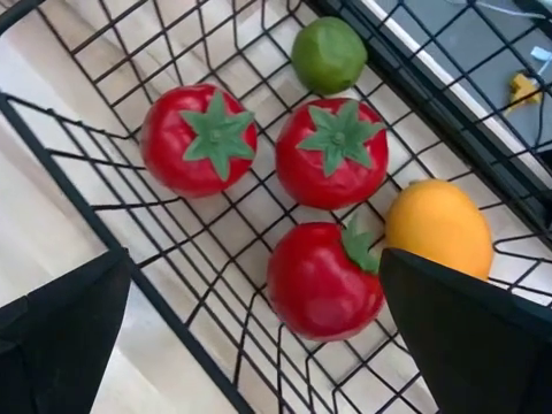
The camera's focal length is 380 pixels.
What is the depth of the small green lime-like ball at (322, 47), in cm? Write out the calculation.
Real span ≈ 4.9 cm
Edges: (307, 25), (349, 88)
Apparent span = √((349 - 307)² + (88 - 25)²) = 76 px
Depth = focal length × real span / apparent span = 380 × 4.9 / 76 = 24.5 cm
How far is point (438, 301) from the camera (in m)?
0.09
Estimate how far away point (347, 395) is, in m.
0.26
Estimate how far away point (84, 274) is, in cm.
8.7
